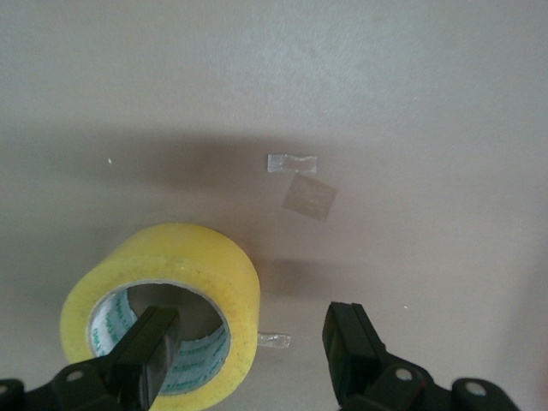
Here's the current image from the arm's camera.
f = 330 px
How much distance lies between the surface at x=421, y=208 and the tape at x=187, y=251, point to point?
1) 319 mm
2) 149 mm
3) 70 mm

2) 149 mm

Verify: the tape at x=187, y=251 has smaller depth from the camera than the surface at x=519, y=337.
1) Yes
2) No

1) Yes

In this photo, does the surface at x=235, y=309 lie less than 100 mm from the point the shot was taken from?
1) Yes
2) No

2) No

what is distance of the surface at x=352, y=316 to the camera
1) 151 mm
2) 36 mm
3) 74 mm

1) 151 mm

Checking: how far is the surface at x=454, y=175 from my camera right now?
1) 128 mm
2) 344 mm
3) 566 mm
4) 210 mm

4) 210 mm

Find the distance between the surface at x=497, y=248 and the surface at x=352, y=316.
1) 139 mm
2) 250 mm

1) 139 mm

